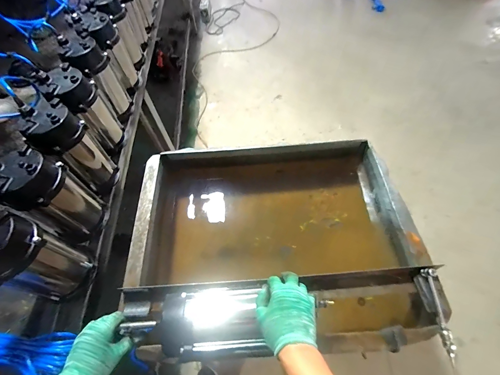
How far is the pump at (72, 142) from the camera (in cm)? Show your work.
Edge pixels: (24, 107), (118, 175)
Actual size ≈ 31.9 cm
Size in pixels = √((118 − 24)² + (175 − 107)²) = 116 px
Focal length ≈ 260 px
Distance from the camera = focal length × actual size ÷ size in pixels = 260 × 31.9 ÷ 116 = 71.5 cm
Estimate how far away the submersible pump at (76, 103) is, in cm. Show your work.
Edge pixels: (16, 60), (121, 146)
Actual size ≈ 41.5 cm
Size in pixels = √((121 − 16)² + (146 − 60)²) = 136 px
Distance from the camera = focal length × actual size ÷ size in pixels = 260 × 41.5 ÷ 136 = 79.3 cm
